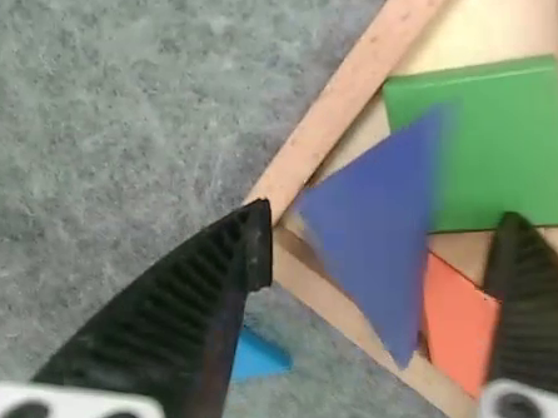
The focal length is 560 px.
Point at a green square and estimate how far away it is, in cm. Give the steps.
Location: (491, 143)
Edge pixels: (470, 66), (490, 228)
Span in the image = sqrt((490 - 470)**2 + (228 - 66)**2) = 163 px
Physical span ~ 3.8 cm
Depth = focal length * physical span / span in the image = 560 * 3.8 / 163 = 13.1 cm
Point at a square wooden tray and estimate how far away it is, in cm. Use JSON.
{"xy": [404, 19], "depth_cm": 12.8}
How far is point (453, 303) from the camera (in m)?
0.14
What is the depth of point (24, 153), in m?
0.18
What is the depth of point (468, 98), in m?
0.13
